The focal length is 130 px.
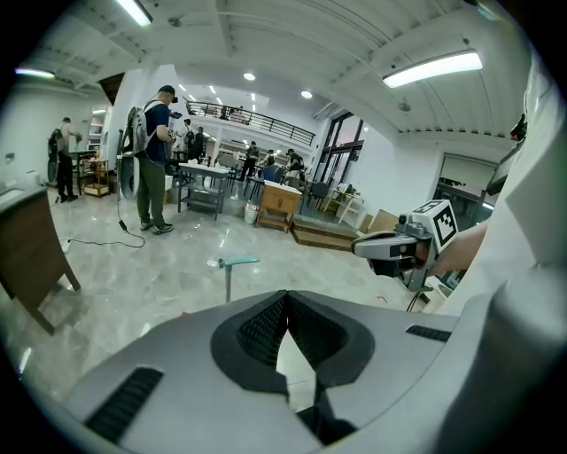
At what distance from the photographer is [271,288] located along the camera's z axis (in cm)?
115.8

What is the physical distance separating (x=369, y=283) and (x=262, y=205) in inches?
79.24

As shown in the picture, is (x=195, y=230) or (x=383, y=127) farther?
(x=383, y=127)

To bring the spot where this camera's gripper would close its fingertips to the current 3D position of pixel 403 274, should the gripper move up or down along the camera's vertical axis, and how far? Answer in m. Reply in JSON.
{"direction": "down", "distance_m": 0.036}

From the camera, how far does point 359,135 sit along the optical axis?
12.517ft

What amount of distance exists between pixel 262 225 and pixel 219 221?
75.3 centimetres

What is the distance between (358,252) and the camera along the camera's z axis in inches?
8.02

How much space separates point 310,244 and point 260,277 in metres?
1.168

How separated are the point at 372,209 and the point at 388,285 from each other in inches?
74.85

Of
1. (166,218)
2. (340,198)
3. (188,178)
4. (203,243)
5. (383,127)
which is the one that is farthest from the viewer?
(340,198)

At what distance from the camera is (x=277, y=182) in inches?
108.30

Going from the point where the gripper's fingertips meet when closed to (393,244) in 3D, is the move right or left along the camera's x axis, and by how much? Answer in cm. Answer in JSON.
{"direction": "right", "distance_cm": 16.4}

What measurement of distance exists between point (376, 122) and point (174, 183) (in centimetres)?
443.6

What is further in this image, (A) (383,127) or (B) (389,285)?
(A) (383,127)

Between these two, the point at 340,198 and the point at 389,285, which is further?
the point at 340,198

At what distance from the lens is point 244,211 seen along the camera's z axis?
2.246 meters

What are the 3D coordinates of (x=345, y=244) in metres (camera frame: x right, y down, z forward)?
(1.165, 0.351, 2.465)

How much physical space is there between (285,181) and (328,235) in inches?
57.23

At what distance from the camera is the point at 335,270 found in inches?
68.21

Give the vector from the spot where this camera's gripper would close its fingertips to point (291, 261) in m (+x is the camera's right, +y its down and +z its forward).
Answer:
(0.080, 0.388, 1.550)

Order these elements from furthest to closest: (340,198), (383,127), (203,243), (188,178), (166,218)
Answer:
(340,198) → (383,127) → (188,178) → (166,218) → (203,243)

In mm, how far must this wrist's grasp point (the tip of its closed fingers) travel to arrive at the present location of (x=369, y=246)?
150

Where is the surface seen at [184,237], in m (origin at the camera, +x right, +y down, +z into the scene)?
(-1.183, 0.130, 1.369)

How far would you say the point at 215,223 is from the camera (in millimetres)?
1936

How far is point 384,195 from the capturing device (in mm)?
2704

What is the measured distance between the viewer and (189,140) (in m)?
3.135

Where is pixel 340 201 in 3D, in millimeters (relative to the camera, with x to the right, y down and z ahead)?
(1570, -693, 3598)
